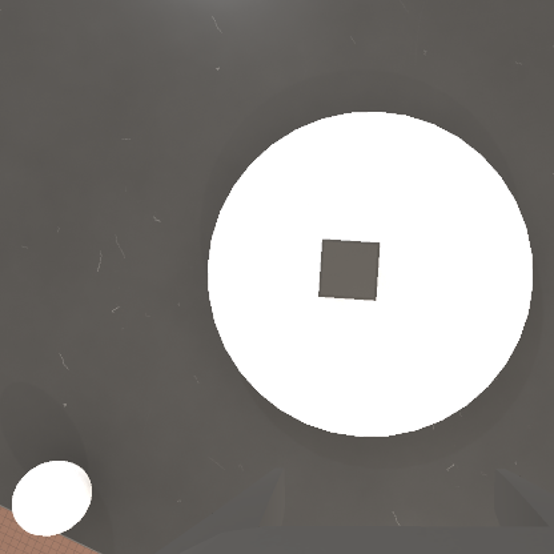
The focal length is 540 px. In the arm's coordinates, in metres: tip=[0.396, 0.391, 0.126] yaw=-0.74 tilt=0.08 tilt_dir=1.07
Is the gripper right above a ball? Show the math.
Ball: pixel (51, 498)
Where the gripper would land: (373, 373)
Error right in the picture ~ -0.173 m
Error up in the picture ~ -0.063 m
Picture right, in the arm's axes = (cos(yaw), sin(yaw)) = (cos(-0.74), sin(-0.74)) = (0.738, -0.674)
Picture up, in the arm's axes = (-sin(yaw), cos(yaw)) = (0.674, 0.738)
Move = error right * picture right + error up * picture up = -0.173 * (0.738, -0.674) + (-0.063) * (0.674, 0.738) = (-0.170, 0.070) m
Target = tip + move = (0.396, 0.391) + (-0.170, 0.070) = (0.226, 0.461) m
Distance to move = sqrt((-0.170)**2 + 0.070**2) = 0.184 m
Lined up (within 0.02 m)? 0.184 >= 0.02, so no
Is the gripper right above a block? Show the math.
Block: pixel (349, 269)
Where the gripper would land: (373, 373)
Error right in the picture ~ -0.014 m
Error up in the picture ~ 0.059 m
Picture right, in the arm's axes = (cos(yaw), sin(yaw)) = (cos(-0.74), sin(-0.74)) = (0.738, -0.674)
Picture up, in the arm's axes = (-sin(yaw), cos(yaw)) = (0.674, 0.738)
Move = error right * picture right + error up * picture up = -0.014 * (0.738, -0.674) + 0.059 * (0.674, 0.738) = (0.029, 0.053) m
Target = tip + move = (0.396, 0.391) + (0.029, 0.053) = (0.425, 0.444) m
Distance to move = sqrt(0.029**2 + 0.053**2) = 0.060 m
Lined up (within 0.02 m)? 0.060 >= 0.02, so no
